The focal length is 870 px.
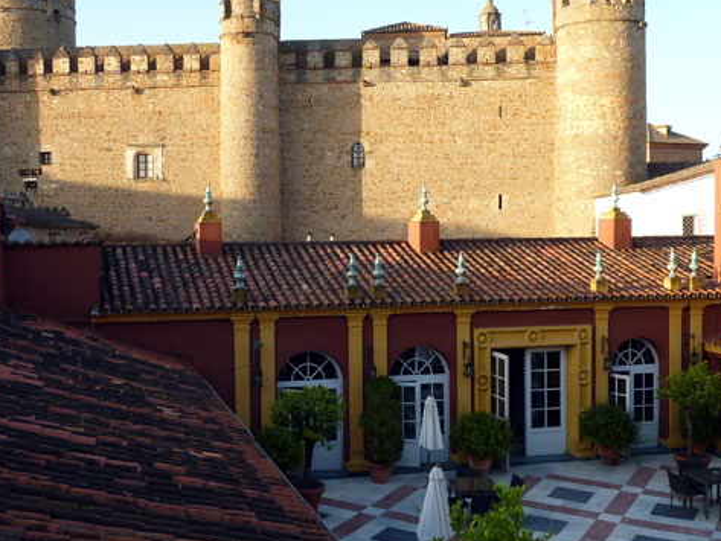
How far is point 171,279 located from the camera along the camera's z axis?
15516mm

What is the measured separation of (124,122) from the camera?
3221 centimetres

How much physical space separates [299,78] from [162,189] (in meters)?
6.68

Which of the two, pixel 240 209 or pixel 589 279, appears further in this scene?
pixel 240 209

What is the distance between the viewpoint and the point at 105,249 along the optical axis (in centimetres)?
1636

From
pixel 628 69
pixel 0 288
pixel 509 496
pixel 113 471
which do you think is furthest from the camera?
pixel 628 69

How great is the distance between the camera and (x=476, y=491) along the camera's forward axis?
12943 millimetres

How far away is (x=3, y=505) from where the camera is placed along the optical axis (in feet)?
17.2

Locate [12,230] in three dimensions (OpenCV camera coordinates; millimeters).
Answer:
(-5997, -679, 14499)

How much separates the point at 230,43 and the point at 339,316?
59.5 ft

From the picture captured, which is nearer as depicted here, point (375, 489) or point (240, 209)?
point (375, 489)

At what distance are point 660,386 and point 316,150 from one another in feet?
59.4

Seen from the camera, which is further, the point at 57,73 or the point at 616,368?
the point at 57,73

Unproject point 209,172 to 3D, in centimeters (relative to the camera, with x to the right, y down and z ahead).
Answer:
(-570, -369, 3232)

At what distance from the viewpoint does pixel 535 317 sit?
54.0 feet

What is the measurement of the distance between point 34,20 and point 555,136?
77.3ft

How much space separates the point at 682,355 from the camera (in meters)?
17.2

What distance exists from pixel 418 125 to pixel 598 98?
20.8 feet

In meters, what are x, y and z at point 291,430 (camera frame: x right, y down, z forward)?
(-1.11, 2.55, 13.95)

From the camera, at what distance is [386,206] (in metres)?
32.8

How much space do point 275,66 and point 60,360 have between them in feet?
74.5

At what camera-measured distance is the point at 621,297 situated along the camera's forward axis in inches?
652

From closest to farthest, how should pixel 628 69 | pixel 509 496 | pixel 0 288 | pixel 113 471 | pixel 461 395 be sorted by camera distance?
pixel 113 471, pixel 509 496, pixel 0 288, pixel 461 395, pixel 628 69
